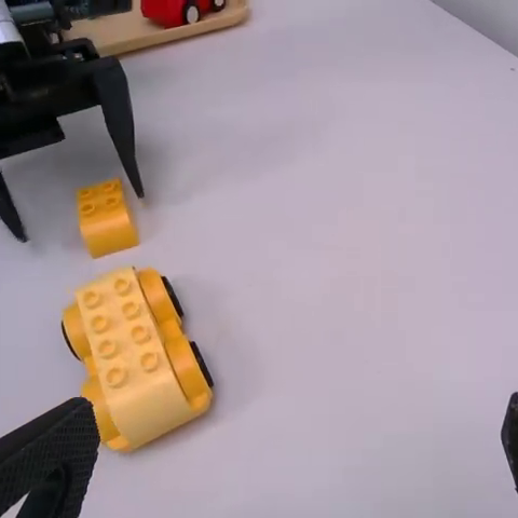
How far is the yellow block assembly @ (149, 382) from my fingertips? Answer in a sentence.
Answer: From the fingertips, the distance to the yellow block assembly @ (149, 382) comes to 12.3 cm.
